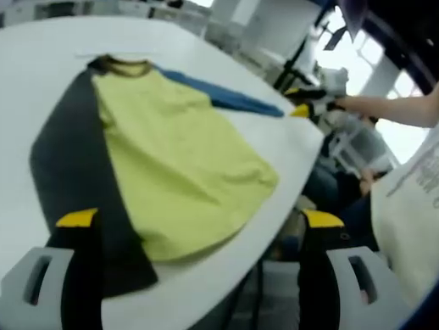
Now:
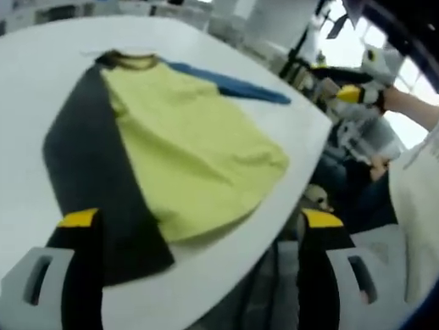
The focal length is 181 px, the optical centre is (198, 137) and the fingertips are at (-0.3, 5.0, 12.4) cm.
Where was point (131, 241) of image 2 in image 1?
[116, 258]
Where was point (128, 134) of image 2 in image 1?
[115, 147]
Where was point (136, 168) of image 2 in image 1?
[123, 185]
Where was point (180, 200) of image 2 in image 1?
[166, 220]
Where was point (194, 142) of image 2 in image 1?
[183, 159]
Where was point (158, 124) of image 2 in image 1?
[146, 138]
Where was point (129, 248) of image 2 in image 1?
[114, 265]
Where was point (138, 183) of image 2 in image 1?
[124, 201]
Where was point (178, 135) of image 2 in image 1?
[166, 150]
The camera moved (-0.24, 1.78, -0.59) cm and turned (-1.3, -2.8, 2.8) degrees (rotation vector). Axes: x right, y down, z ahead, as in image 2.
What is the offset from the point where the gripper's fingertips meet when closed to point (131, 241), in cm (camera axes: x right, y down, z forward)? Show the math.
Match in image 1: (116, 258)
Lens distortion: too large to triangulate
Depth ≈ 14.1 cm
Right of the camera ≈ -6.4 cm
Down from the camera ≈ 9.8 cm
From the fingertips = (right, down, depth) − fingertips = (-6.4, 9.8, 14.1) − (-0.3, 5.0, 12.4) = (-6.1, 4.8, 1.7) cm
Would the fingertips close on that exact spot? no
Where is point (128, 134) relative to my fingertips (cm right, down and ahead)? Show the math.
Match in image 1: (115, 147)
Lens distortion: too large to triangulate
Depth ≈ 23.6 cm
Right of the camera ≈ -9.7 cm
Down from the camera ≈ -0.4 cm
From the fingertips = (right, down, depth) − fingertips = (-9.7, -0.4, 23.6) − (-0.3, 5.0, 12.4) = (-9.4, -5.4, 11.2) cm
Would the fingertips close on that exact spot? no
